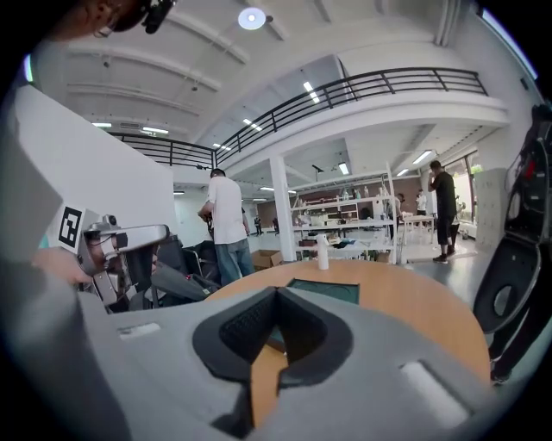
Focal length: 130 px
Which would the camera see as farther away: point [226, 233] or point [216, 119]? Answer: point [216, 119]
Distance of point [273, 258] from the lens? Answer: 2.47 m
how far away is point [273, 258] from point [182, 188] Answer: 4.00 m
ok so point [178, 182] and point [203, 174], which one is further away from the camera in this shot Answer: point [203, 174]
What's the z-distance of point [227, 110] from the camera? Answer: 3.42 m
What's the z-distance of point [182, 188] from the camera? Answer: 3.90 m
